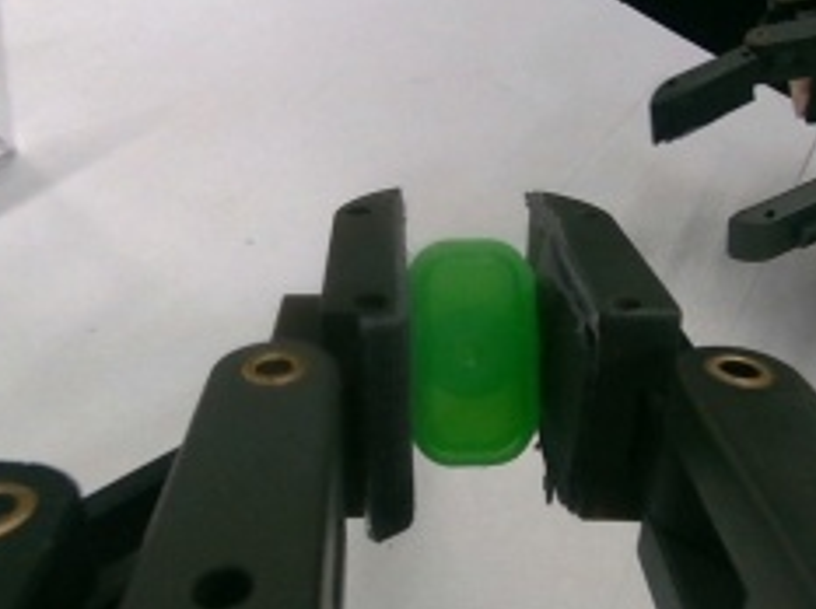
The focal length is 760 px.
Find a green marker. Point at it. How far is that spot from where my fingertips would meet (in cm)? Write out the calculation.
Where the fingertips would meet: at (447, 296), depth ≈ 10.8 cm
Green marker: at (471, 285), depth ≈ 10.2 cm
Ahead = object depth − fingertip depth = 10.2 − 10.8 = -0.6 cm
Right of the fingertips ≈ 0.3 cm
Down from the fingertips ≈ -0.1 cm
Distance = √(ahead² + right² + down²) = √((-0.6)² + 0.3² + (-0.1)²) = 0.7 cm
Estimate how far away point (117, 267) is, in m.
0.241
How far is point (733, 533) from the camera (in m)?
0.065
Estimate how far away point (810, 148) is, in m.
0.435
